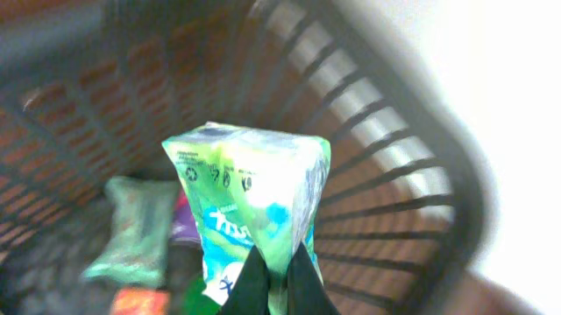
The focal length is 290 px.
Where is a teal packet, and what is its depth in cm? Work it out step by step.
Pixel: (129, 262)
Edges: (122, 282), (139, 180)
Apparent span = √((139 - 122)² + (282 - 180)²) = 103 px
Physical span ≈ 11.7 cm
Depth = focal length × physical span / apparent span = 290 × 11.7 / 103 = 32.9 cm
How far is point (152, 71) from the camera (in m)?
0.249
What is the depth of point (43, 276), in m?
0.314
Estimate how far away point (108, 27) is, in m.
0.192
